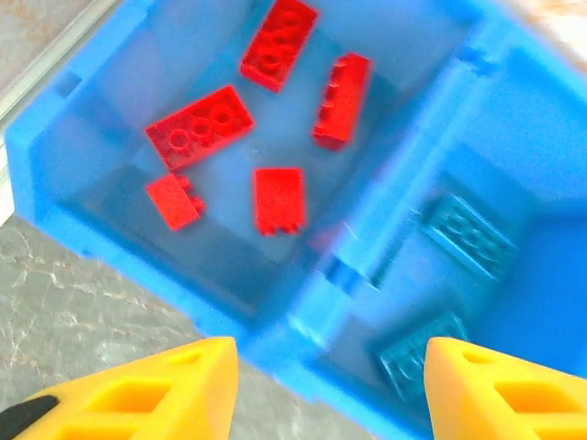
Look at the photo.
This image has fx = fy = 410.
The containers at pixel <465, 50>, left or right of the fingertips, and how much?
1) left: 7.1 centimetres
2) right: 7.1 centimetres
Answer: 2
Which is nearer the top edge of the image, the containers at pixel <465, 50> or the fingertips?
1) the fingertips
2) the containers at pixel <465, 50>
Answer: 2
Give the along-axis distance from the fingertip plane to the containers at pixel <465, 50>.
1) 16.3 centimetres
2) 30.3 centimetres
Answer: 1
